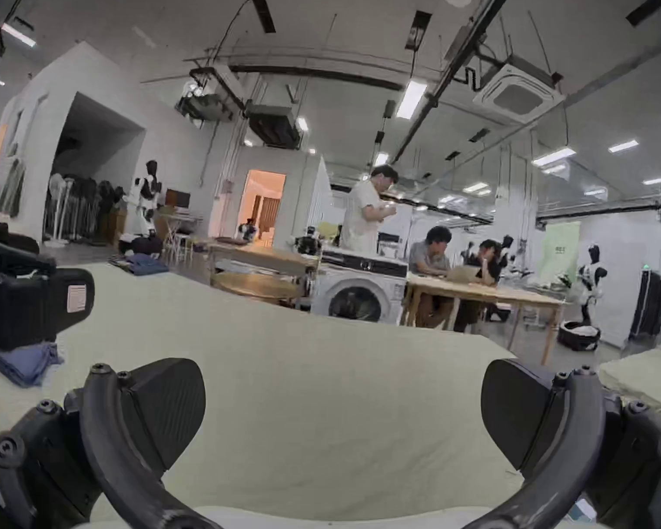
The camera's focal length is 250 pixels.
Seen from the camera, the spot at pixel (500,241) lies further off than the spot at pixel (140,247) by about 2.74 m.
In camera coordinates, the spot at pixel (304,177) has a depth of 6.42 m.
Of the spot at pixel (316,260) and the spot at pixel (373,145), the more distant from the viewpoint is the spot at pixel (373,145).
Seen from the camera, of the spot at pixel (214,176) and the spot at pixel (275,451) the further one is the spot at pixel (214,176).
The 3D distance between the spot at pixel (304,177) and the spot at pixel (214,176) comes to 2.44 m.
Measured point to point, the spot at pixel (500,241) and the spot at pixel (275,451) are 7.26 m apart.
